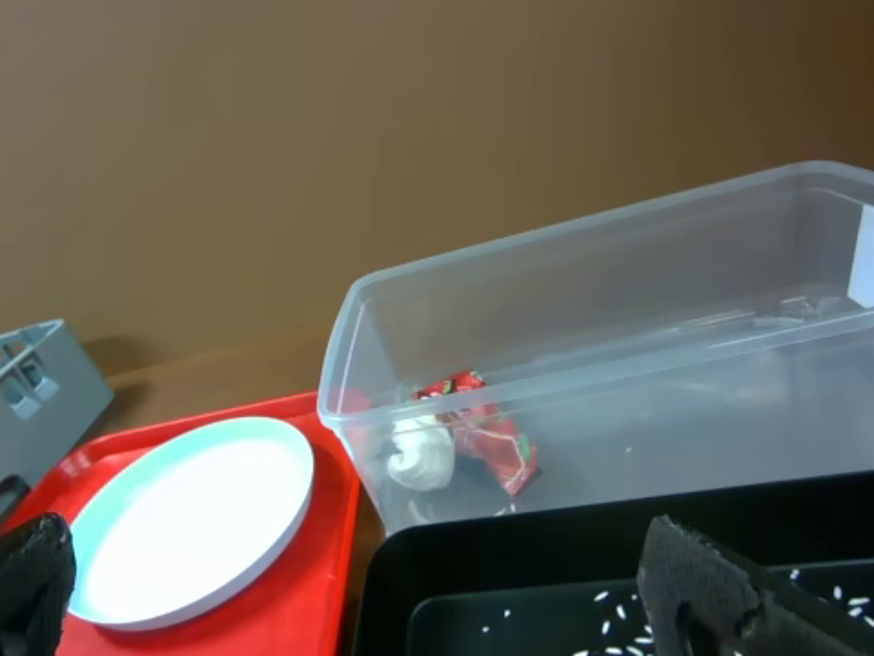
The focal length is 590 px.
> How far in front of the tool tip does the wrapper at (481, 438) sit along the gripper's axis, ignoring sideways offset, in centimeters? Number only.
16.3
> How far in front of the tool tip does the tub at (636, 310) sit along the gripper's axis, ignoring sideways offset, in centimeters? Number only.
31.7
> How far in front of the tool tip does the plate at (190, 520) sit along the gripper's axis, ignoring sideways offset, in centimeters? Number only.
24.7
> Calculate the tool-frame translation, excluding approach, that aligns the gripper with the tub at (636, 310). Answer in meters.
right by 0.198, down by 0.093
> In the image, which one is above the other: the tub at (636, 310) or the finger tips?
the tub at (636, 310)
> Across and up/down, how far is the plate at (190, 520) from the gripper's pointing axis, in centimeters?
left by 11.8, down by 22.4
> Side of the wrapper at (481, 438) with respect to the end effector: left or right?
right
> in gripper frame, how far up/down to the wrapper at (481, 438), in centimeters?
down by 9.4
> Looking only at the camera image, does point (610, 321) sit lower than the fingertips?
no
